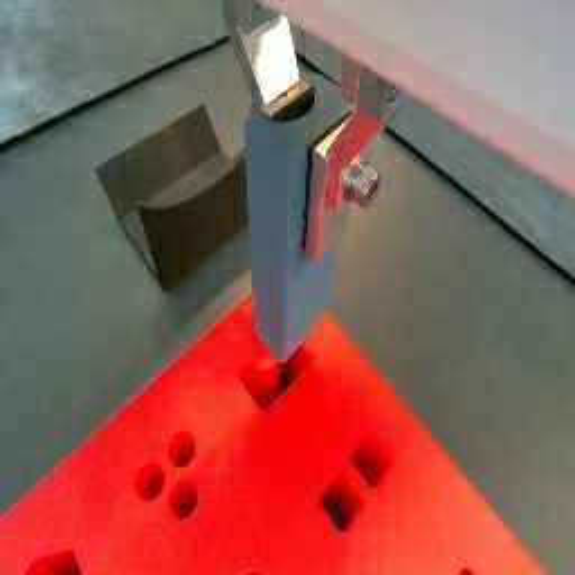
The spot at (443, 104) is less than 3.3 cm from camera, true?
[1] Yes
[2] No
2
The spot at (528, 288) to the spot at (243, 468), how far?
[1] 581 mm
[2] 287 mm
2
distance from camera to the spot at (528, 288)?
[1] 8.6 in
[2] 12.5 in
2
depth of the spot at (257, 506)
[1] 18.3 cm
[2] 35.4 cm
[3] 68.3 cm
1
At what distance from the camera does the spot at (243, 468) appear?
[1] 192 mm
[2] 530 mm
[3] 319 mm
1
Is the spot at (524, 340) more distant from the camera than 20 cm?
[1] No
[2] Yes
2
